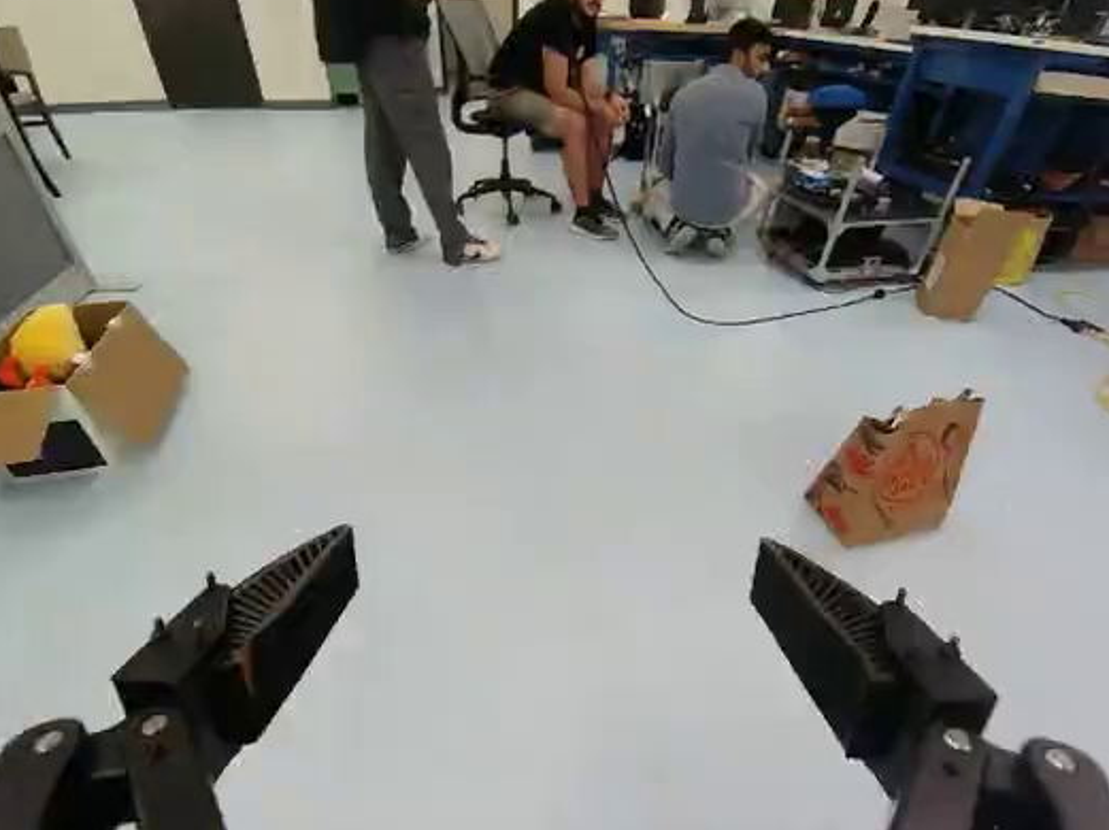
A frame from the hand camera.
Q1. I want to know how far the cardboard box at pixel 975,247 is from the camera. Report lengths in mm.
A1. 1998 millimeters

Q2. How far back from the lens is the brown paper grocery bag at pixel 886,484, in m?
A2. 1.198 meters

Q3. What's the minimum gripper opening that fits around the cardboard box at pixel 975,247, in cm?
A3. 24.1 centimeters

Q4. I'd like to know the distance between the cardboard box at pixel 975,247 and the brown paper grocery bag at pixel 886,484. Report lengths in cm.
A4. 147.4 centimeters

